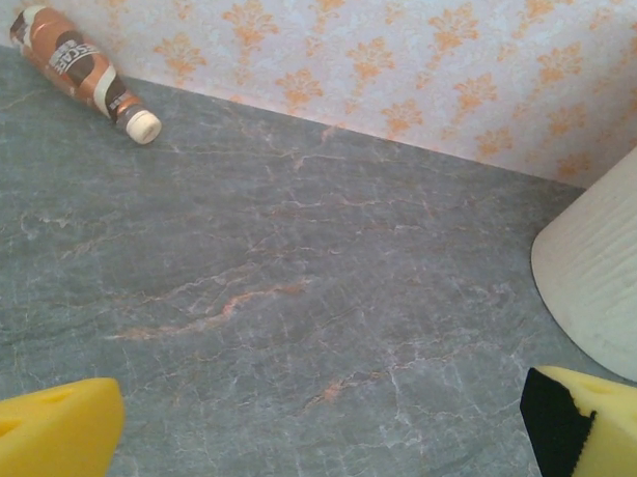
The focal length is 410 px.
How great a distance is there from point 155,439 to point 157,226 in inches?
7.18

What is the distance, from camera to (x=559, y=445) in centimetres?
7.9

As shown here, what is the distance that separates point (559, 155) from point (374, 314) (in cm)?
40.8

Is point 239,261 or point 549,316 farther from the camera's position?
point 549,316

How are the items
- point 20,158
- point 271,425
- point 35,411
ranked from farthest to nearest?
point 20,158, point 271,425, point 35,411

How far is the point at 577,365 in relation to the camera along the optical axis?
0.443 m

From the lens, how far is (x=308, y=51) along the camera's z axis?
467 millimetres

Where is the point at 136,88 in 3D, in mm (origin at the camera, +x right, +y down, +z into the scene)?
(-211, -174, 469)

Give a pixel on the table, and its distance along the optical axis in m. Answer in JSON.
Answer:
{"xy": [299, 300], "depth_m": 0.382}

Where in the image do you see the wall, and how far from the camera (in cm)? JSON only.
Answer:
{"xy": [404, 51], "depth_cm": 46.6}

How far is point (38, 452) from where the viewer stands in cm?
6.9

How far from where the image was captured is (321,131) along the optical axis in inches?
20.79

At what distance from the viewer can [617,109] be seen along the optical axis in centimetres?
53.2

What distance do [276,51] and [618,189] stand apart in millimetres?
391

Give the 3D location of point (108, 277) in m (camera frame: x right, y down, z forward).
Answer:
(-0.176, 0.032, 0.338)

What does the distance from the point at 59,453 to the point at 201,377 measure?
25.6cm

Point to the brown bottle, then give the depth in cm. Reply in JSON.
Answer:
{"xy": [81, 69], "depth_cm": 39.3}

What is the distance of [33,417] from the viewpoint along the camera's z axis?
0.237 ft

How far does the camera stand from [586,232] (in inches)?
17.13

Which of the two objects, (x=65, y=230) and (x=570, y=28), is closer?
(x=65, y=230)
